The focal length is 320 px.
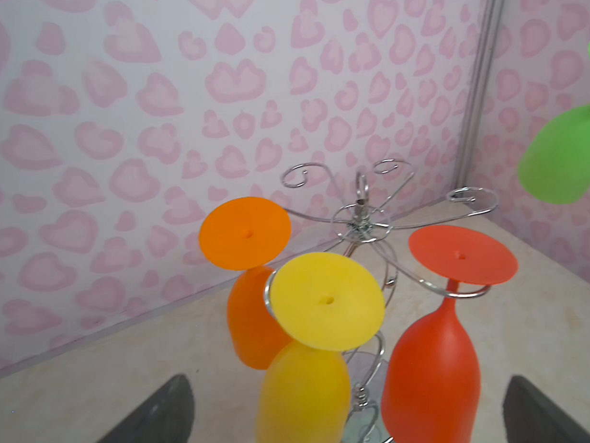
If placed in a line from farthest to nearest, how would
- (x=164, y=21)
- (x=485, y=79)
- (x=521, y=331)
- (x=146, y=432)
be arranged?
(x=485, y=79), (x=521, y=331), (x=164, y=21), (x=146, y=432)

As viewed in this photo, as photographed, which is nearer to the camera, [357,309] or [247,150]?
[357,309]

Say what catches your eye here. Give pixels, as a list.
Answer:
- chrome wine glass rack (362, 216)
- green wine glass (569, 157)

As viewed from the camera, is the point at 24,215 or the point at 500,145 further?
the point at 500,145

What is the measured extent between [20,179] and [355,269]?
530 millimetres

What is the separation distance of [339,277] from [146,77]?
459mm

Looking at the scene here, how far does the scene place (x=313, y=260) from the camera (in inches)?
9.14

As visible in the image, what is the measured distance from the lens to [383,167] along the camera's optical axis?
0.77 metres

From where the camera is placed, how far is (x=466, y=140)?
0.83 metres

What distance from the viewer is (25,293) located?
601 mm

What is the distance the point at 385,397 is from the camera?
0.930 feet

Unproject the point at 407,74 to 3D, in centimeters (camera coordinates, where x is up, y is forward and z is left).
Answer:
(31.0, 68.3, -25.3)

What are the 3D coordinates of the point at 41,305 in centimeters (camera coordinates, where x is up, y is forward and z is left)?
(-13.0, 62.0, 41.8)

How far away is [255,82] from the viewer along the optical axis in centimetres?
58.2

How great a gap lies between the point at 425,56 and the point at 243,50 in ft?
1.34

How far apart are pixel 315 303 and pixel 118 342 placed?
55.6cm

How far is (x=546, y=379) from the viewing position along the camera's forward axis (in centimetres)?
46.4

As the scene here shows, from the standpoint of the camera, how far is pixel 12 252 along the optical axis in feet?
1.86
